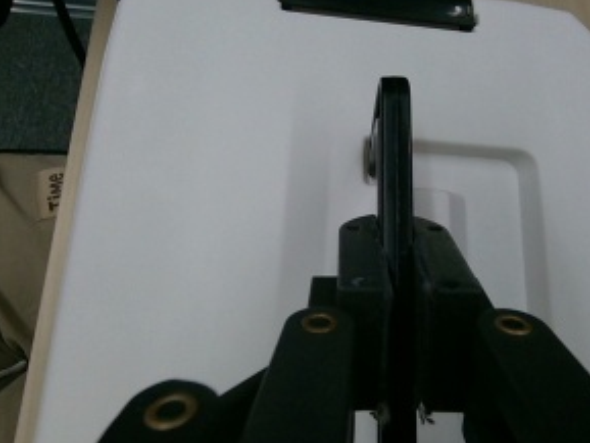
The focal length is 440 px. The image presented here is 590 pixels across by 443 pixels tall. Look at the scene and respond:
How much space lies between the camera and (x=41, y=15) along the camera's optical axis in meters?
1.22

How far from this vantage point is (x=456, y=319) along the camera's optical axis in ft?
0.24

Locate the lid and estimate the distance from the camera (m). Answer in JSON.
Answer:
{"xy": [176, 178], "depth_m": 0.166}

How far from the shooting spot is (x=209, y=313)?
14.2 cm

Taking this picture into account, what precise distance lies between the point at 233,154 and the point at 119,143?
0.04 meters

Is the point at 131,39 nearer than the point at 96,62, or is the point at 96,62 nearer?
the point at 131,39

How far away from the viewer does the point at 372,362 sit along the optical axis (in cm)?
7.6

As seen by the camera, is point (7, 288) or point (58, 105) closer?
point (7, 288)

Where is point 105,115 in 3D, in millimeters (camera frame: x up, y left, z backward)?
(40, 70, -173)

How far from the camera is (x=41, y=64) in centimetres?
116.4

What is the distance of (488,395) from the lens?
0.213 ft

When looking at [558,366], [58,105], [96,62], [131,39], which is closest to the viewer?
[558,366]

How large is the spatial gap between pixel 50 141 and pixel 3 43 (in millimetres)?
320

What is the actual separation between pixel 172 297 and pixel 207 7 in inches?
4.76

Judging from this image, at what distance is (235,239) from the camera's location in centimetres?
15.9

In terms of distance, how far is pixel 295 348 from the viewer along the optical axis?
6.5 centimetres

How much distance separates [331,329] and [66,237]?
303 mm

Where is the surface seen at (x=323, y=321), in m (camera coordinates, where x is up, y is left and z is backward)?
(-0.016, -0.005, -0.072)
